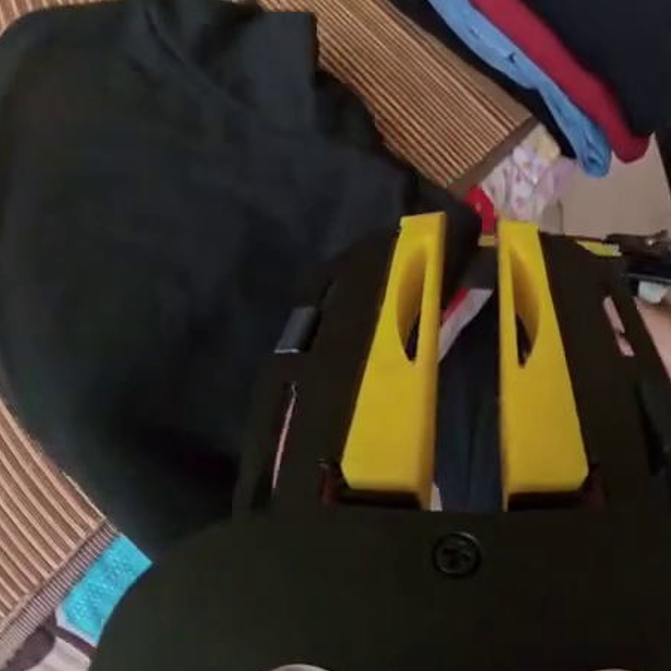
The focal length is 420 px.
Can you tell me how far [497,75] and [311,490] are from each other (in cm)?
49.0

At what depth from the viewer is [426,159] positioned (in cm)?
34.2

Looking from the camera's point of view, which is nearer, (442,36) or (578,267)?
(578,267)

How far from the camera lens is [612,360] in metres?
0.071

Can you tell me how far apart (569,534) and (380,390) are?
42mm

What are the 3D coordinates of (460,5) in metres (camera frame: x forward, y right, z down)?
(0.349, 0.115, -0.358)

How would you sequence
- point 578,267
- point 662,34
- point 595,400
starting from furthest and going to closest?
point 662,34 > point 578,267 > point 595,400

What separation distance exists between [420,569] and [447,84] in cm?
44.9

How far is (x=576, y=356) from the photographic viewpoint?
7.4 centimetres

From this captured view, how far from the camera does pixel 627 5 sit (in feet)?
0.810

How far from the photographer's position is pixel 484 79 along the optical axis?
1.314ft

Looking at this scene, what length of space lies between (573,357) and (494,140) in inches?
14.98

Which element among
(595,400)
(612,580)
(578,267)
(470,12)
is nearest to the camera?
(612,580)

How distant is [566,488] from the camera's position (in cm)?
6.0

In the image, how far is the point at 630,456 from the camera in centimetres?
5.9

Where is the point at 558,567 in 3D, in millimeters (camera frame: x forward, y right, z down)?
(48, 26, 33)

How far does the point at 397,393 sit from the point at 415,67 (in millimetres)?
410

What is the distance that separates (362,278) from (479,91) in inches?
16.25

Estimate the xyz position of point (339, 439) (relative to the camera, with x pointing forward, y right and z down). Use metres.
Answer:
(0.076, 0.000, 0.018)

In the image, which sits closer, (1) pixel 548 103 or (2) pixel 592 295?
(2) pixel 592 295

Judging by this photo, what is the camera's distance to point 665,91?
0.285 meters

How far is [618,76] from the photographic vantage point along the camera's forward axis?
0.958ft
